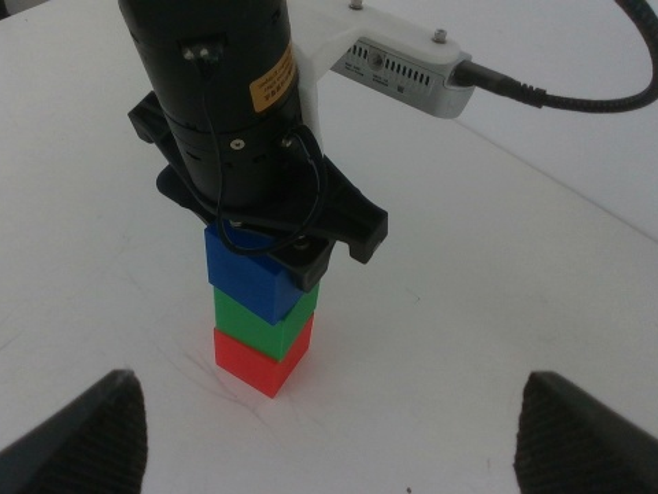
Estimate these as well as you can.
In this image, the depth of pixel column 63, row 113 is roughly 0.58 meters.
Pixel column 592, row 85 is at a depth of 0.55 meters.
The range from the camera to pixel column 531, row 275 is 0.54 meters.
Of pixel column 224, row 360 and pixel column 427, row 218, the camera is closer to pixel column 224, row 360.
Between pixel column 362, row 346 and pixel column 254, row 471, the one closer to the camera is pixel column 254, row 471.
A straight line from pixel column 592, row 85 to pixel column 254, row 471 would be 0.42 meters long.
